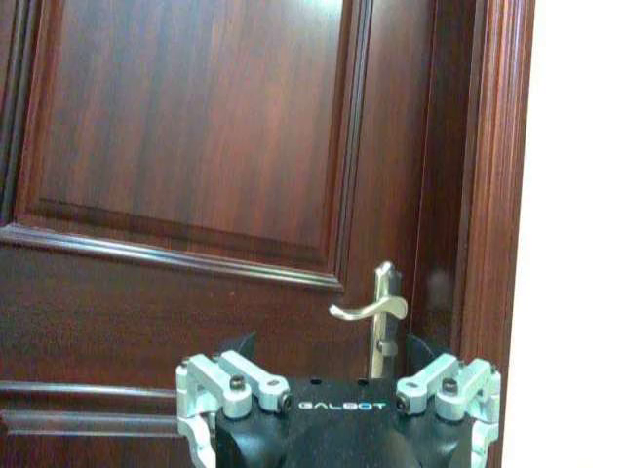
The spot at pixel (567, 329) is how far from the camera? 44.7 centimetres
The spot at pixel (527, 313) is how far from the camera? 43.2 centimetres
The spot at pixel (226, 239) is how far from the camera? 42.1 centimetres
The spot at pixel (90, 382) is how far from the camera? 37.5 centimetres
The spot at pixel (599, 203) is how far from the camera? 46.9 centimetres
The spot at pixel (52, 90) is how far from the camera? 37.6 centimetres
